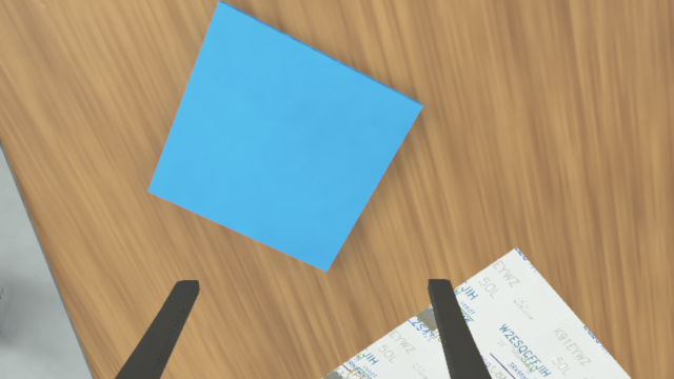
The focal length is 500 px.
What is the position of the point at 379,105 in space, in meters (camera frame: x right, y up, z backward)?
(0.020, 0.039, -0.236)

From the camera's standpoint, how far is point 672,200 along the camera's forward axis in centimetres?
25.5

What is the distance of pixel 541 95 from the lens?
9.33 inches

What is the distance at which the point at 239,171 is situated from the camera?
0.25 metres

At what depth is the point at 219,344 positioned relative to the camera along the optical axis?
30.6 centimetres

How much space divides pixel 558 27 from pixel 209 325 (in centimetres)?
24.6

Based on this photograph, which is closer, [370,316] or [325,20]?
[325,20]

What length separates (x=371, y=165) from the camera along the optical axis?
0.25 metres

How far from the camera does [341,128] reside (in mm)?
242

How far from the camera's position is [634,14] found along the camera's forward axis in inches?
8.70

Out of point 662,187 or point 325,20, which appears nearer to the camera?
point 325,20

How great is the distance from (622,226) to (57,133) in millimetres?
296

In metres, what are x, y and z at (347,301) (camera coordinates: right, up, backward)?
(0.006, -0.064, -0.289)

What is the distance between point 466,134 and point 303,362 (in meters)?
0.17

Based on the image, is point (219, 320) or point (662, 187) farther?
point (219, 320)

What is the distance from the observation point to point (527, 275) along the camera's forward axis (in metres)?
0.28

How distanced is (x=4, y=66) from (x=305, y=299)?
0.19m
